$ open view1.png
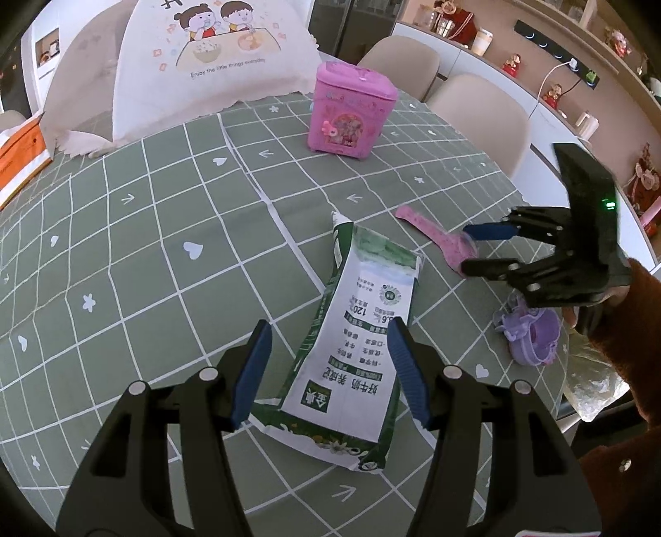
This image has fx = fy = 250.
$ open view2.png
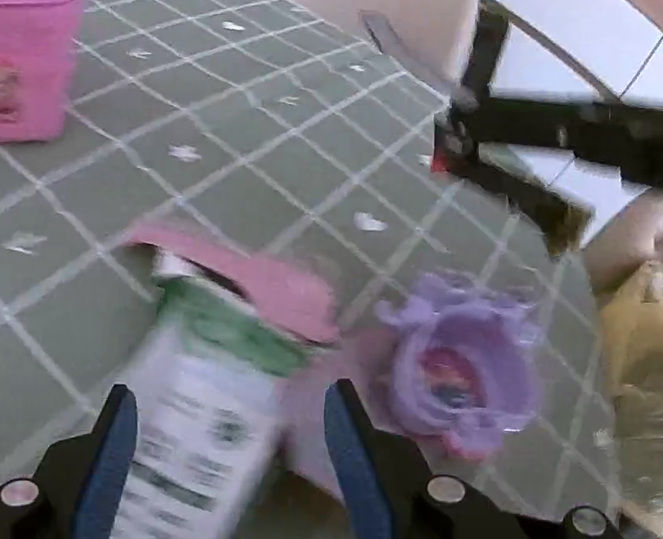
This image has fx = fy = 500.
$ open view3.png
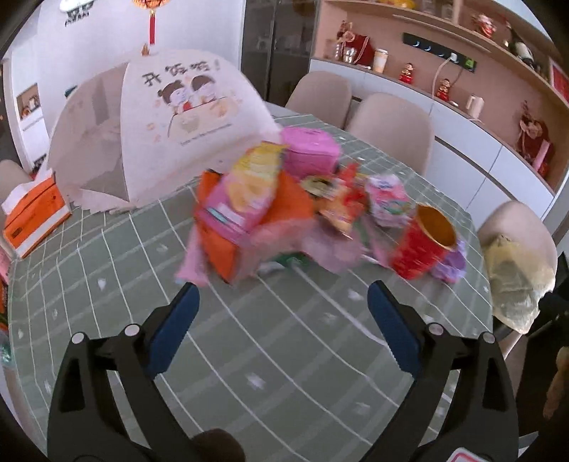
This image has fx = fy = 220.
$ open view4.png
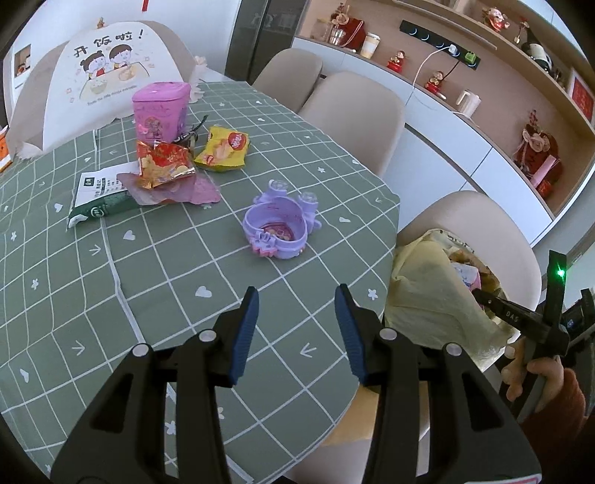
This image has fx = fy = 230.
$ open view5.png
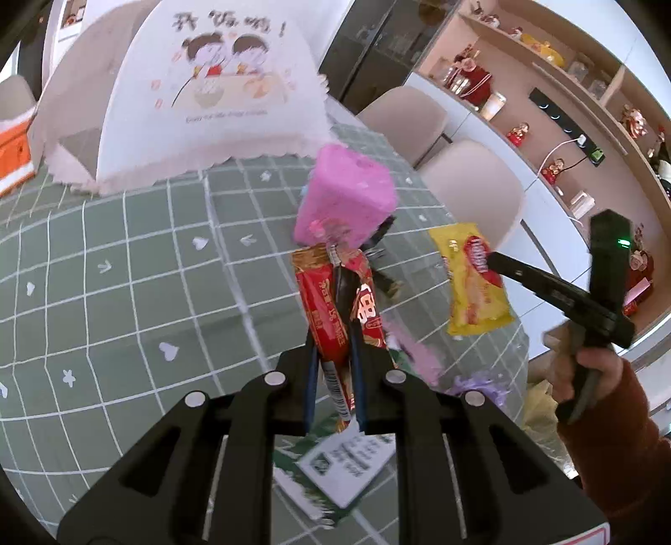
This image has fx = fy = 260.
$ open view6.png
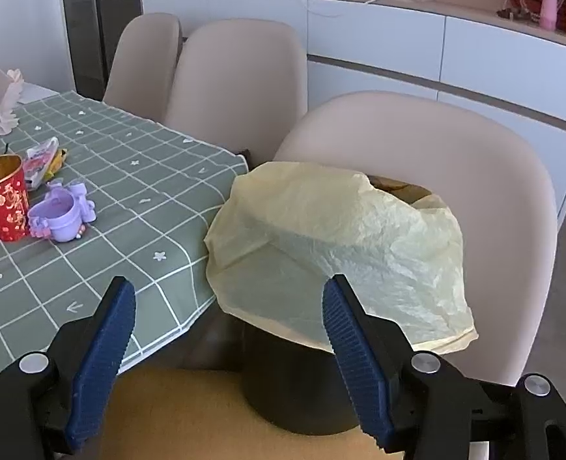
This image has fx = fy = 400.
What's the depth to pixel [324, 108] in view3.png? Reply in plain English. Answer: Depth: 1023 millimetres.
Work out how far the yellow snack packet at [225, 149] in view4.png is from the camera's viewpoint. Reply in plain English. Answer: It's roughly 308 millimetres from the lens.
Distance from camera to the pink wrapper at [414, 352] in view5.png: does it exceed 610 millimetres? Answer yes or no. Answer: No.
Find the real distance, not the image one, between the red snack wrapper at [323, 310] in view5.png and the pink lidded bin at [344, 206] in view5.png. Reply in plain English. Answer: About 140 millimetres, straight-line.
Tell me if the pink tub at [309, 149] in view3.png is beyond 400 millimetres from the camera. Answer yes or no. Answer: No.
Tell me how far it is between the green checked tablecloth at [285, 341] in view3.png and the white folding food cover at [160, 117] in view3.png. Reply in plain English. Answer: Close to 381 millimetres.
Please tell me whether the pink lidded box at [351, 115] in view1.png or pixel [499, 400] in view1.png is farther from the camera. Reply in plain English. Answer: The pink lidded box at [351, 115] in view1.png.
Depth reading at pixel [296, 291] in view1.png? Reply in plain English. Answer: 174 millimetres from the camera.
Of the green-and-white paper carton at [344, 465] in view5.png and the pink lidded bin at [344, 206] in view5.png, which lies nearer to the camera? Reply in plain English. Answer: Looks like the green-and-white paper carton.
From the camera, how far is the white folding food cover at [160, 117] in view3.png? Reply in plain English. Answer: The depth is 298 millimetres.
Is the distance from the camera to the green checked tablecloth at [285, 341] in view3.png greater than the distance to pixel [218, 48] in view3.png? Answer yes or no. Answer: No.
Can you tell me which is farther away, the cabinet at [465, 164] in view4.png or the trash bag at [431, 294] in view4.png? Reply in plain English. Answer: The cabinet.
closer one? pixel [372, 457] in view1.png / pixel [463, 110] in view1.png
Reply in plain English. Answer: Pixel [372, 457] in view1.png.
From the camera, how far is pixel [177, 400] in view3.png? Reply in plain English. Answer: I'd estimate 136 millimetres.
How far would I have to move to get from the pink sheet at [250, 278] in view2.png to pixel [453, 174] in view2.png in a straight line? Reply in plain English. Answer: It's about 97 millimetres.
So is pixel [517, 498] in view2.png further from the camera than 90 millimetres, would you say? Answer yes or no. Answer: Yes.
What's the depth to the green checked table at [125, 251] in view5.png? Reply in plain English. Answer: About 181 millimetres from the camera.
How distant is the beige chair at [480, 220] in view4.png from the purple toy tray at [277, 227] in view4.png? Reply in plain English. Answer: I get 369 millimetres.
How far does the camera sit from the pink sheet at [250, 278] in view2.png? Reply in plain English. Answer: Maybe 217 millimetres.
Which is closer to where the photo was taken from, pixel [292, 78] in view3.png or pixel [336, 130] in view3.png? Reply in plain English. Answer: It's pixel [336, 130] in view3.png.
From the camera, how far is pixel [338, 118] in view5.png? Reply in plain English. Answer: It's 542 millimetres away.
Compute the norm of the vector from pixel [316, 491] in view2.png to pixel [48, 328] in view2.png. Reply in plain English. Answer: ~119 millimetres
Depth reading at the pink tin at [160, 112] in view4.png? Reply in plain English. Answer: Depth: 245 millimetres.
